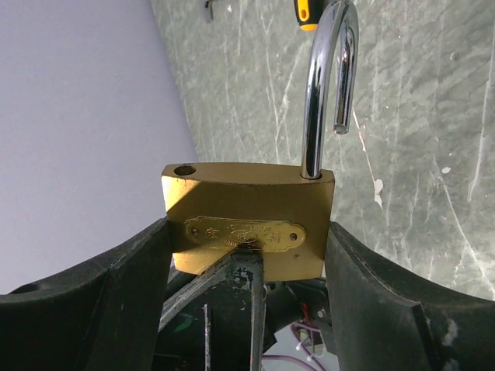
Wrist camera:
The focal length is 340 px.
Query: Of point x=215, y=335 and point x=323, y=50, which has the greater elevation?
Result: point x=215, y=335
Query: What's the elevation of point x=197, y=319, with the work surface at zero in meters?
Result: roughly 0.250 m
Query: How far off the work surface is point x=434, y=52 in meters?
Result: roughly 0.000 m
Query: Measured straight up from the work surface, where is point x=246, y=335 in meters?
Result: roughly 0.232 m
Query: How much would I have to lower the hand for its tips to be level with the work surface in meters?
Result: roughly 0.221 m
